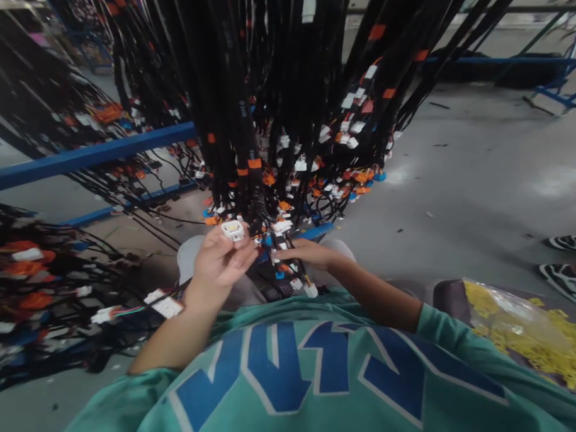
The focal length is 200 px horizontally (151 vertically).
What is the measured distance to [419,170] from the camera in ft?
5.079

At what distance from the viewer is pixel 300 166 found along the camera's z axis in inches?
17.31

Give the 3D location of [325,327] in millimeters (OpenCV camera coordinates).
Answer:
(36, 145, 198)

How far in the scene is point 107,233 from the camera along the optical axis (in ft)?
3.143

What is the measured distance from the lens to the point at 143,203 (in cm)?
96.2

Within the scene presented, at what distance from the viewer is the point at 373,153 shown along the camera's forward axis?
1.798 feet

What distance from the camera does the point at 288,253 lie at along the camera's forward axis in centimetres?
33.2

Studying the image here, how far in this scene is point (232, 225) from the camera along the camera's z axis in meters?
0.194

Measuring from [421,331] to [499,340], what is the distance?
0.408m

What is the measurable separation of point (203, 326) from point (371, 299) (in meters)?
0.234

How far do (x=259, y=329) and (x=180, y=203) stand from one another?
114.2 cm

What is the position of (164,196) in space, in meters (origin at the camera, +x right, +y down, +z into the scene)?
(-0.626, -0.128, 0.946)

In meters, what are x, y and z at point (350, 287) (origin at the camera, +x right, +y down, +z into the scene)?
(0.095, 0.148, 0.322)

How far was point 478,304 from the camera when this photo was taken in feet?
1.727

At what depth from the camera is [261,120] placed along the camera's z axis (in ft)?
1.241
